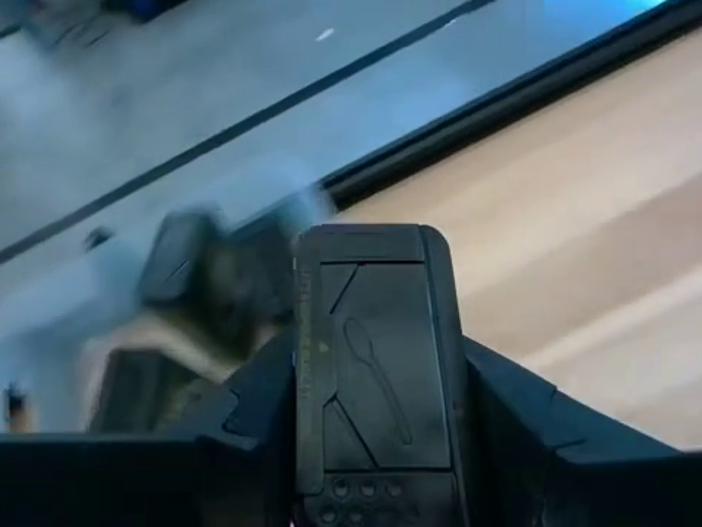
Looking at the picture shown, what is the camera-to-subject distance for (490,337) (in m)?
0.27

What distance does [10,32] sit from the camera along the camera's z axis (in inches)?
105.27

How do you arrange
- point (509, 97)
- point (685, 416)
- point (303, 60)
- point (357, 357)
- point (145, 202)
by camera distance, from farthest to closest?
point (303, 60)
point (145, 202)
point (509, 97)
point (685, 416)
point (357, 357)

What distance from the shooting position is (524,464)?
67 millimetres

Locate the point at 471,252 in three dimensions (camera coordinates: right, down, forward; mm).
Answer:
(75, -7, 305)

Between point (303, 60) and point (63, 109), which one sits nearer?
point (303, 60)

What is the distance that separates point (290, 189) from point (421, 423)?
20.2cm

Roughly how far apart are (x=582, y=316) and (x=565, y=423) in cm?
22.8

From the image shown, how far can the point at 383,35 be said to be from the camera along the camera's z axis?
1862 millimetres

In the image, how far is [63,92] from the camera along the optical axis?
2191 millimetres

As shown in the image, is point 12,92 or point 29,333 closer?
point 29,333

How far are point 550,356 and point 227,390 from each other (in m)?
0.23

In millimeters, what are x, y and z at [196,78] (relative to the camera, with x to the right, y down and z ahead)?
(-670, -801, 2004)

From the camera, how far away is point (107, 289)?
0.30 meters

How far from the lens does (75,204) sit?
1748mm

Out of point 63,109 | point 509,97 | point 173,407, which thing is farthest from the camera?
point 63,109

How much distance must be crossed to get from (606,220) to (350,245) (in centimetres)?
25.8

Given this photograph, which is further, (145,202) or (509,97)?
(145,202)

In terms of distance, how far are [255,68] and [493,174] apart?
184.9 cm

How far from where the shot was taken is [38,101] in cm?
220.3

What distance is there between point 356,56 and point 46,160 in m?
1.39

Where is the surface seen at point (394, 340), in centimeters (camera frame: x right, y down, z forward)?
(0.7, 1.3, 8.2)

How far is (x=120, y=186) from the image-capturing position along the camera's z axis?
5.708ft
